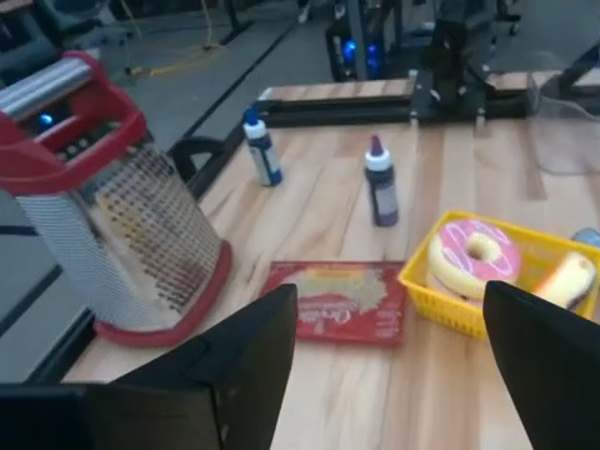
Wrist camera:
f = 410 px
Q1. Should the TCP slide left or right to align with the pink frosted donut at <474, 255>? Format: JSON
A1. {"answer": "right"}

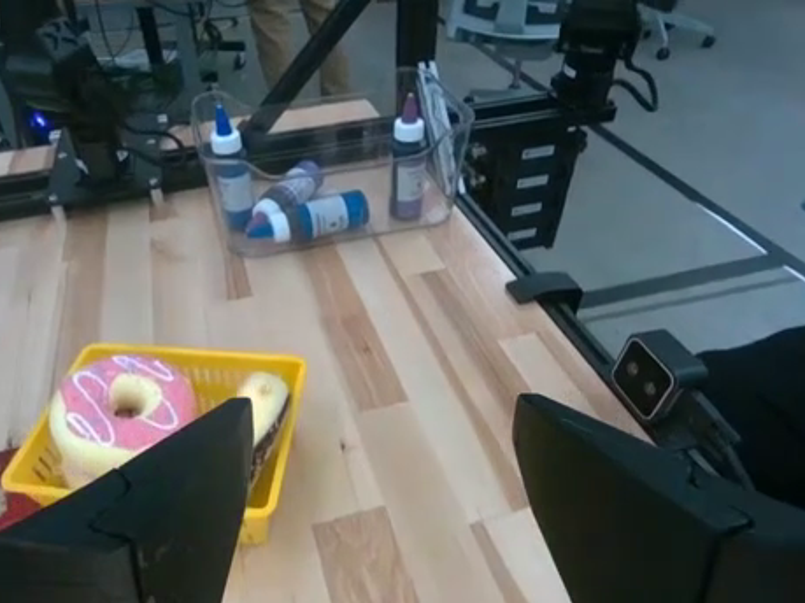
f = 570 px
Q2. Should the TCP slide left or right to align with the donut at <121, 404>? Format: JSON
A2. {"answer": "left"}

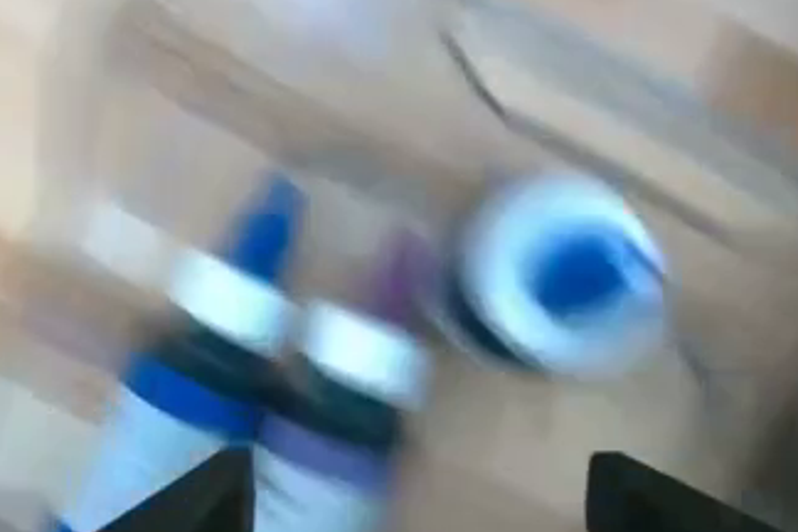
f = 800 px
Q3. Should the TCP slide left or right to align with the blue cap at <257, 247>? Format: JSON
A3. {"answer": "left"}

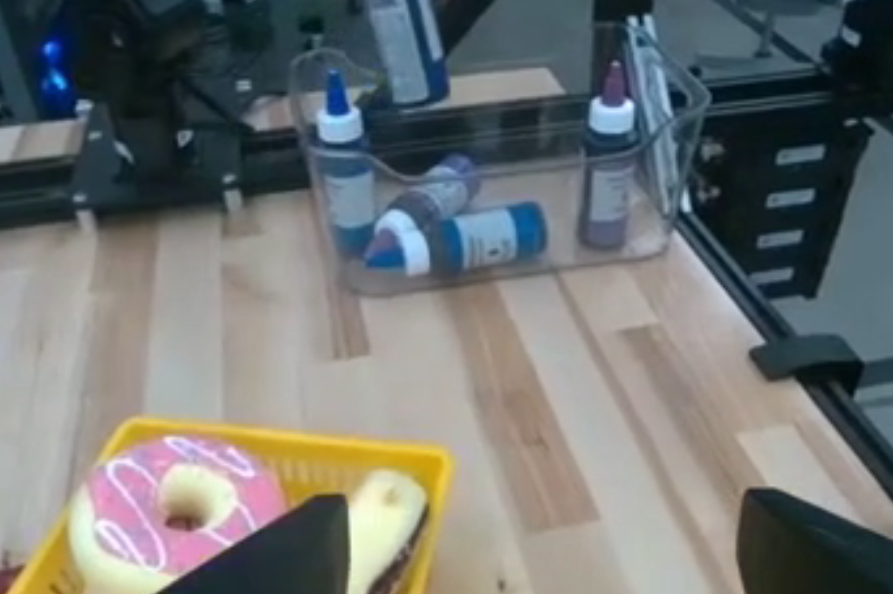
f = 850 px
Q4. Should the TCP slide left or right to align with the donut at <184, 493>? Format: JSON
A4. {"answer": "left"}

